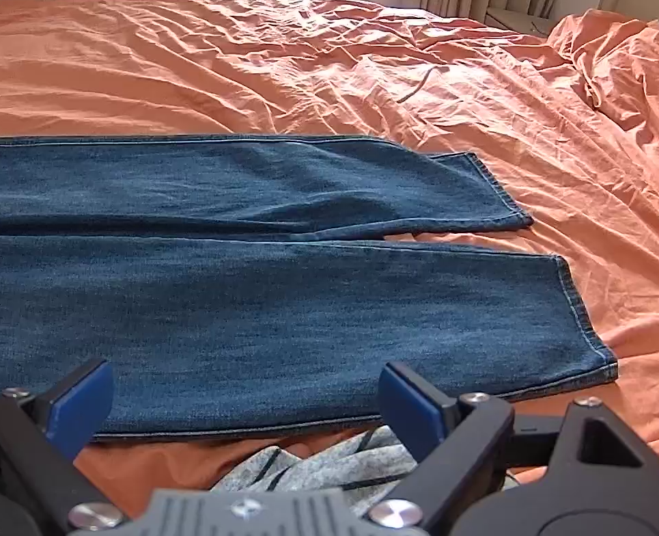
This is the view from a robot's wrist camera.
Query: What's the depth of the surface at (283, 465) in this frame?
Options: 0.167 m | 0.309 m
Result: 0.309 m
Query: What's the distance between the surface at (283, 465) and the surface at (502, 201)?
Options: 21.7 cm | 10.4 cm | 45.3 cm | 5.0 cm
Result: 45.3 cm
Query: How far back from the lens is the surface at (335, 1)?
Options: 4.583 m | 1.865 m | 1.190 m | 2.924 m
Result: 1.190 m
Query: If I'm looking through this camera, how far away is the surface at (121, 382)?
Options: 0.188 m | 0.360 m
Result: 0.360 m
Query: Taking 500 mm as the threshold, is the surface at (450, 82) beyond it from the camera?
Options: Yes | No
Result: Yes
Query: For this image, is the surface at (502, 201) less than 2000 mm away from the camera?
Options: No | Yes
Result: Yes
